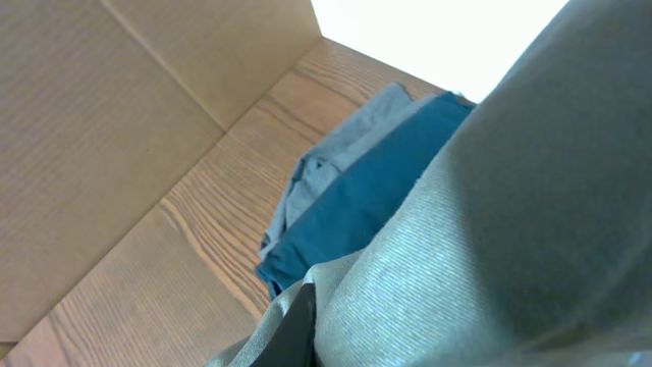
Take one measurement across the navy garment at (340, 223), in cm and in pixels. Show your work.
Actual size ~ 27.1 cm
Opposite edges: (271, 296), (457, 101)
Apparent size = sqrt((457 - 271)**2 + (296 - 101)**2) = 269 px
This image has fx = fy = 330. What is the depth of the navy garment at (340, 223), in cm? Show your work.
Depth = focal length * actual size / apparent size = 330 * 27.1 / 269 = 33.2 cm
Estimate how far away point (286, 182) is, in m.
0.418
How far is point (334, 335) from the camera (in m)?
0.065
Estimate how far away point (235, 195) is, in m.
0.429
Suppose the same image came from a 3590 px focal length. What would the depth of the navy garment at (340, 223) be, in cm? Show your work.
Depth = focal length * actual size / apparent size = 3590 * 27.1 / 269 = 361.7 cm
